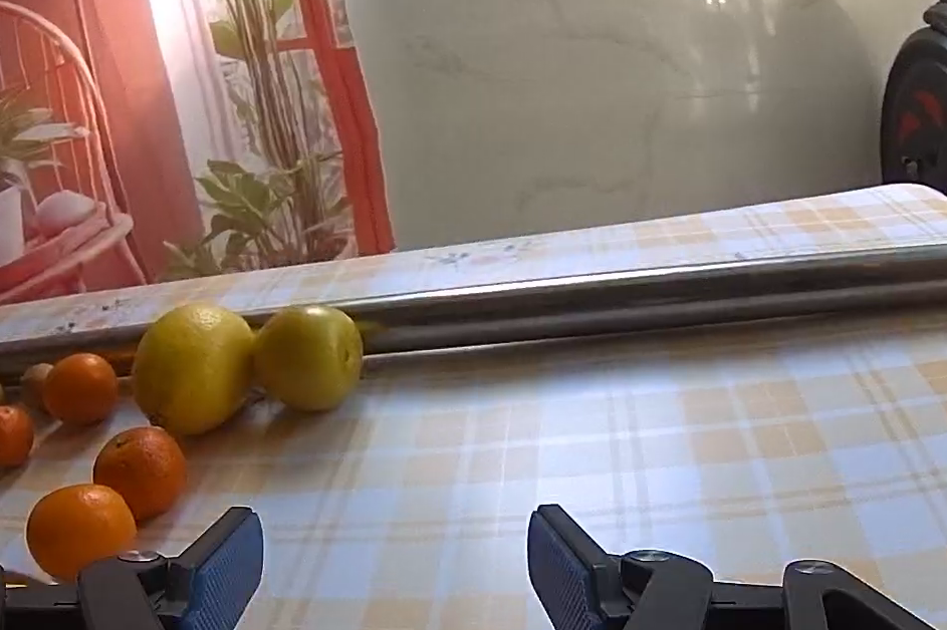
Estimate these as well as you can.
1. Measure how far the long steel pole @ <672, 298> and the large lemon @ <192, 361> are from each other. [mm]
About 208 mm
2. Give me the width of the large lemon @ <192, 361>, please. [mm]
About 51 mm
